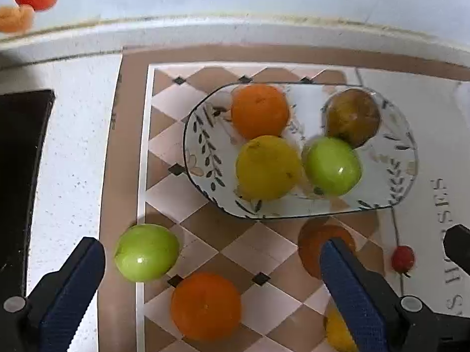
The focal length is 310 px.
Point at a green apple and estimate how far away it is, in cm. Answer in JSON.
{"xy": [147, 252], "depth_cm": 24.9}
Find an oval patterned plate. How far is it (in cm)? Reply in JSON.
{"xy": [395, 184], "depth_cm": 30.3}
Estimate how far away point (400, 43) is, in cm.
38.2
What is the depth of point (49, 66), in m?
0.386
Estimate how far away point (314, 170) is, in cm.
28.1
